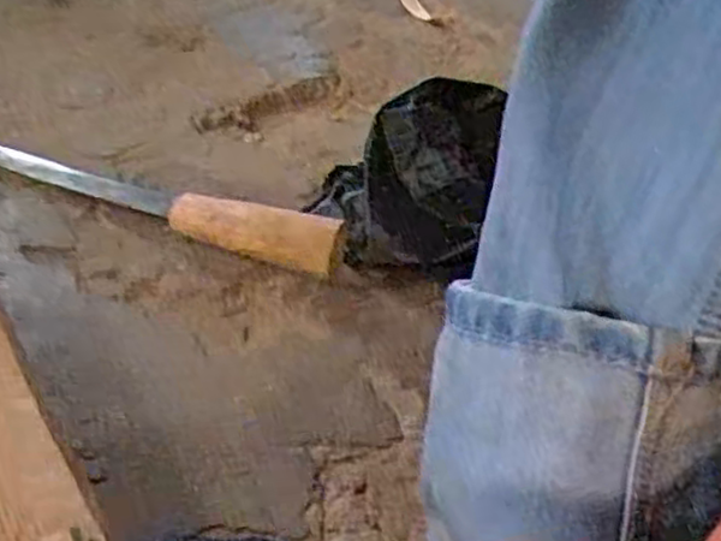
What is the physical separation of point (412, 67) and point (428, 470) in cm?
86.2

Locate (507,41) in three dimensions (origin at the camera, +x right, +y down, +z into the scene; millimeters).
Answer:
(197, -306, 1161)

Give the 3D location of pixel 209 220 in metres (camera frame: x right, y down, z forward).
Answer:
(-0.108, -0.036, 0.632)

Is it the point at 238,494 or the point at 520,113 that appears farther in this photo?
the point at 238,494

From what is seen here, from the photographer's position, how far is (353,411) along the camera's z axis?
1.734 ft

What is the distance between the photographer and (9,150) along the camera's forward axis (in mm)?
728

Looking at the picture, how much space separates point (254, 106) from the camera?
86.8 centimetres

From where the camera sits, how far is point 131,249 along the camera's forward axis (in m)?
0.640

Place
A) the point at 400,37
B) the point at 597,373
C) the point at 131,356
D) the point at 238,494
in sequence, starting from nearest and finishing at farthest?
the point at 597,373
the point at 238,494
the point at 131,356
the point at 400,37

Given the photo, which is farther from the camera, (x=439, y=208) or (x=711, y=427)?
(x=439, y=208)

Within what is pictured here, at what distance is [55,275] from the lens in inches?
24.27

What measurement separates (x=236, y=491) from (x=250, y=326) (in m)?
0.143

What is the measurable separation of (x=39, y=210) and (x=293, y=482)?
0.321 m

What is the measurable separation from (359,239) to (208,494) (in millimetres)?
243

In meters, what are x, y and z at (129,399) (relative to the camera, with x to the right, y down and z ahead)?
(-0.135, 0.075, 0.515)

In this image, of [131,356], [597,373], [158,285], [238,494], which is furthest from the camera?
[158,285]

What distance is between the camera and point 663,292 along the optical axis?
29.9 cm

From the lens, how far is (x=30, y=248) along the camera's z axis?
24.95 inches

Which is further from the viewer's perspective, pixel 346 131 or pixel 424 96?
pixel 346 131

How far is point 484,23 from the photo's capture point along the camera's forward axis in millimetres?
1145

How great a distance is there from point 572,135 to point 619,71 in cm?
2.8

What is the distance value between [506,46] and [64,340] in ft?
2.600

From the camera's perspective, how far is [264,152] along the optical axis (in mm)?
803
